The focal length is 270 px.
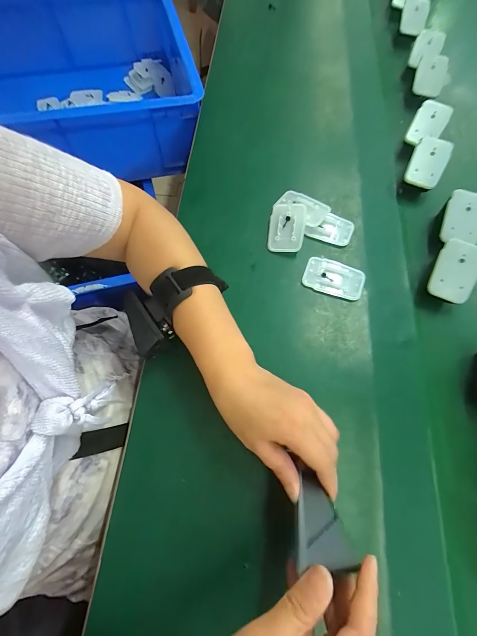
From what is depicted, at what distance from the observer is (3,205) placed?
182 millimetres

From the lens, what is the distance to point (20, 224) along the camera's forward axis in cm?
19.4

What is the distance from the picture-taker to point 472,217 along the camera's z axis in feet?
1.05

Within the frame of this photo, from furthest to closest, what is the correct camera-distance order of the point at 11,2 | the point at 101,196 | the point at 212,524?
1. the point at 11,2
2. the point at 212,524
3. the point at 101,196

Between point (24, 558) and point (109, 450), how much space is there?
94 millimetres

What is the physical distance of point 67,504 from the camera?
26.3cm

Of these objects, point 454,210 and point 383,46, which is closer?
point 454,210

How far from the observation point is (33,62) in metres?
0.56

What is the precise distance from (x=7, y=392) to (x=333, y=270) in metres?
0.33

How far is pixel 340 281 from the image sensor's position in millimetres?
328

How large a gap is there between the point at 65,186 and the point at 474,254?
403 mm

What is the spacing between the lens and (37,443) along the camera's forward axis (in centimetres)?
19.6

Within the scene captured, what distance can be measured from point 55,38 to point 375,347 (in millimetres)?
814

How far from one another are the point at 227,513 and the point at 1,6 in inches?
35.40

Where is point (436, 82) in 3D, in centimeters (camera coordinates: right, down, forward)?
(31.7, -37.6, 43.7)

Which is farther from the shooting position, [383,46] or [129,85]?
[129,85]

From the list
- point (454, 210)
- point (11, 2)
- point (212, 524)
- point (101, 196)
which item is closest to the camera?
point (101, 196)

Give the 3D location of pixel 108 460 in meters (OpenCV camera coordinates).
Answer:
(-0.138, 0.150, 0.289)

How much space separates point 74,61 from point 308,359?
764mm

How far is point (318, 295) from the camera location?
326 mm

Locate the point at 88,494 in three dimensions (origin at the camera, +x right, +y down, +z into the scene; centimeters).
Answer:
(-15.1, 17.8, 27.5)

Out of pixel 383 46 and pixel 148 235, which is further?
pixel 383 46

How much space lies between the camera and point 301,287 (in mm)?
330
